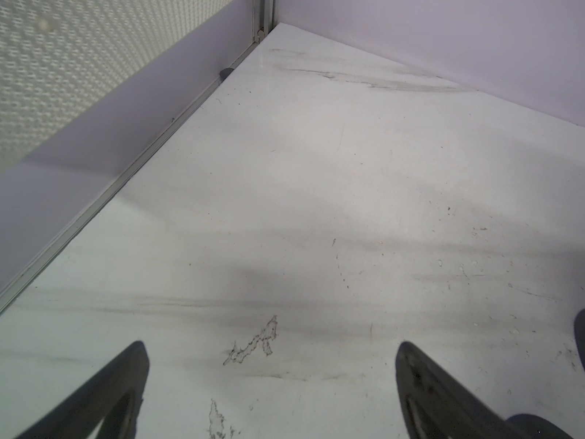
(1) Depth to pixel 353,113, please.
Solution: 31.7 cm, roughly.
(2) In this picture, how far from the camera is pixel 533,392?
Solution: 19.6 cm.
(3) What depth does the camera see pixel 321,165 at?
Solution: That's 27.2 cm.
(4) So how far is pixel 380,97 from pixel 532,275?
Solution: It comes to 24.4 cm.
